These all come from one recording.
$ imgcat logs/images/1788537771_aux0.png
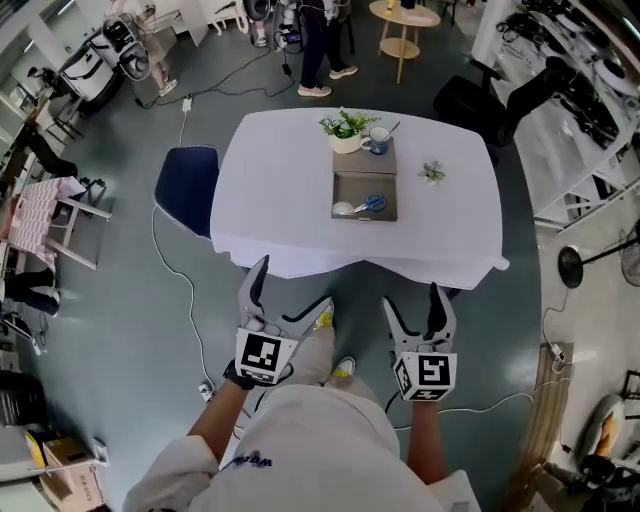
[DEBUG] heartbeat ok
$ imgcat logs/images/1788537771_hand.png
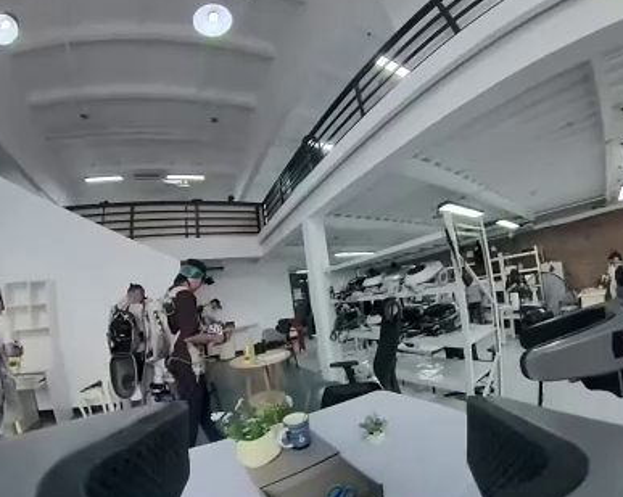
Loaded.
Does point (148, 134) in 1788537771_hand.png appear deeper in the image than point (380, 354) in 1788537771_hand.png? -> Yes.
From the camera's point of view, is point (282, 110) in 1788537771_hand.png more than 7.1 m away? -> No.
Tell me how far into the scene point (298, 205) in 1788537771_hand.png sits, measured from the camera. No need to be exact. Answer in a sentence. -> Its depth is about 3.6 m.
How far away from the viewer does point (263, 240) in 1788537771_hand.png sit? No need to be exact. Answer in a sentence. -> The depth is 5.3 m.
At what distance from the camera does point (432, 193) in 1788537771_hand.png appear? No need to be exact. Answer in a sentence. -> Its depth is about 3.6 m.
